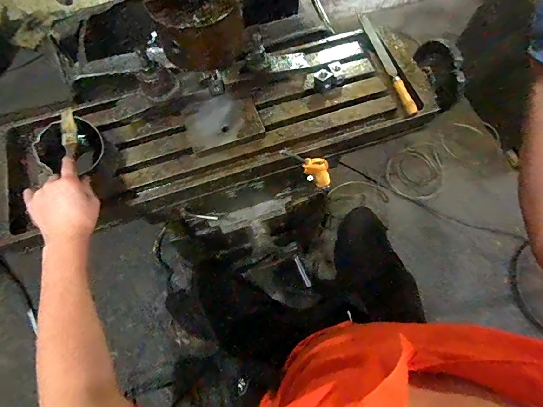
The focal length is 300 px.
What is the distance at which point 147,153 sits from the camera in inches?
21.39

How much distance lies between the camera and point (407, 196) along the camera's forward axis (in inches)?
57.81

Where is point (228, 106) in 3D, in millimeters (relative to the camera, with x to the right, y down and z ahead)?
(-79, -177, 553)

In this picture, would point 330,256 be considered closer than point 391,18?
Yes

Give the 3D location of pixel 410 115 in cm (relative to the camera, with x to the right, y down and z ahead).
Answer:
(25.9, -16.4, 56.3)

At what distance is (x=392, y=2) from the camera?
1.90 meters

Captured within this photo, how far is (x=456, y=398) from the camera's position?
19.7 centimetres

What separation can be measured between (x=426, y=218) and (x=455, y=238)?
15.4 cm

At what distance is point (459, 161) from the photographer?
4.815 feet

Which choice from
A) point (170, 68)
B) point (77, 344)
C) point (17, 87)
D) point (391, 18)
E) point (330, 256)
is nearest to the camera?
point (77, 344)

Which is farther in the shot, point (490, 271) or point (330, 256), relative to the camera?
point (490, 271)

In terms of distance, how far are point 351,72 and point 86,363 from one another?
0.62 meters

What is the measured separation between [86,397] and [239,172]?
0.38 m

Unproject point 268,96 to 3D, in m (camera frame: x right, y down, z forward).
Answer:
(-0.006, -0.204, 0.581)

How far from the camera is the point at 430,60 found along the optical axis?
0.68 meters

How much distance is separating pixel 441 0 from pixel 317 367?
7.649ft

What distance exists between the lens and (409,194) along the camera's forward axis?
1.46 metres

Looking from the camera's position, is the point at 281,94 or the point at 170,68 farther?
the point at 281,94

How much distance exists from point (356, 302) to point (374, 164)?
92.1 centimetres

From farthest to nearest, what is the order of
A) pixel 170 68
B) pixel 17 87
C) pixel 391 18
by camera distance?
pixel 391 18
pixel 17 87
pixel 170 68

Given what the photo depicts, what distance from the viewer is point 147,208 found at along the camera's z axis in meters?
0.55

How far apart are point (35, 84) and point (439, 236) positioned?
1.92 metres

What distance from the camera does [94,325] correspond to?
34.7cm
